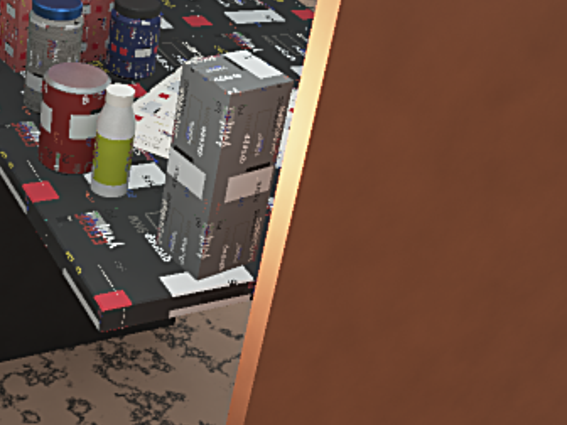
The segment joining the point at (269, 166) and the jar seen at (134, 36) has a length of 424 millimeters.
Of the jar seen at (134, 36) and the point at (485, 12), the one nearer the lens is the point at (485, 12).
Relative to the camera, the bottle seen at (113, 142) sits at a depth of 1082 millimeters.
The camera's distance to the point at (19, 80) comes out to 1315 millimeters.
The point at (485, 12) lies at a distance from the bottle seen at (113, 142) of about 547 millimeters.
